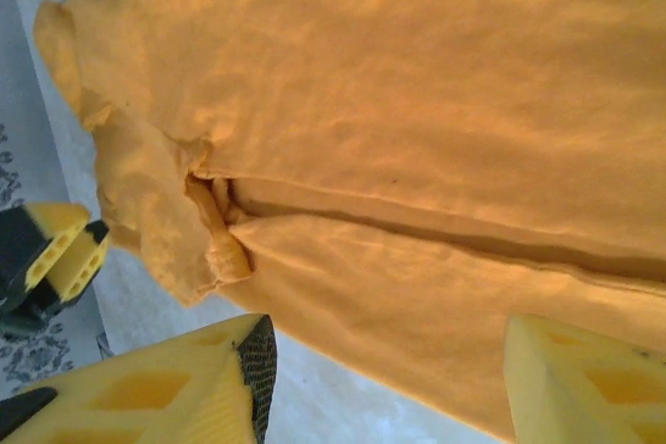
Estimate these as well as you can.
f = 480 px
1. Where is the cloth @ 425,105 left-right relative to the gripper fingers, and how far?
15 millimetres to the right
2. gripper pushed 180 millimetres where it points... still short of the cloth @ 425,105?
no
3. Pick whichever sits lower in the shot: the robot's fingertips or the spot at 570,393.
the spot at 570,393
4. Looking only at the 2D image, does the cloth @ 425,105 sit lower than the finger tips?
no
